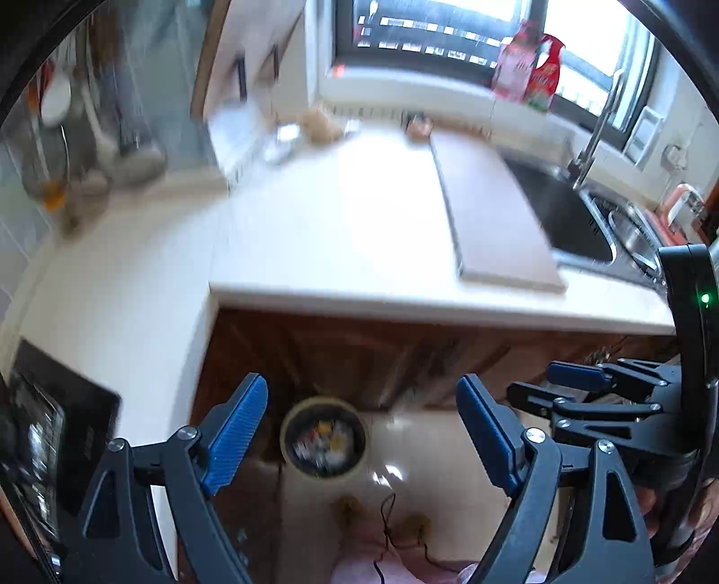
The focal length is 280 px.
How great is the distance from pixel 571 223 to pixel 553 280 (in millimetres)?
410

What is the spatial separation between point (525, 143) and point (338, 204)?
60.1 cm

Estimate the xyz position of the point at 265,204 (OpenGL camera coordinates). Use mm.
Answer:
(-132, 144, -368)

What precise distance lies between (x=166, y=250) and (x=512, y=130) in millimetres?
815

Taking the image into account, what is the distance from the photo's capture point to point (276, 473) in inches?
27.03

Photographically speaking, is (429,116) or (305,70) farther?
(429,116)

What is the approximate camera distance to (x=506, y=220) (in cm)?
36.5

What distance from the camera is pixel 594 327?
0.315 metres

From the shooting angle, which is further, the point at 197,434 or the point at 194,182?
the point at 194,182

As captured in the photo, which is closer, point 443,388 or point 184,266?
point 184,266

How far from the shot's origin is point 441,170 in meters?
0.424

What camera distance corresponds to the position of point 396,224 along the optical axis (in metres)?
0.353

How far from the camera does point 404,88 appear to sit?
51.0cm

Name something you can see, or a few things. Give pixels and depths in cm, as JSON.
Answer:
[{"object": "white table", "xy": [342, 225], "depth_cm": 34.8}]

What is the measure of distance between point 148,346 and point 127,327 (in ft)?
0.171

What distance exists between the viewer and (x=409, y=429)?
887 millimetres

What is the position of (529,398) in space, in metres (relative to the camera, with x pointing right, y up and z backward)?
(0.111, -0.060, -0.146)

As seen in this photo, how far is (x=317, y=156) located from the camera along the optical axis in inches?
17.44
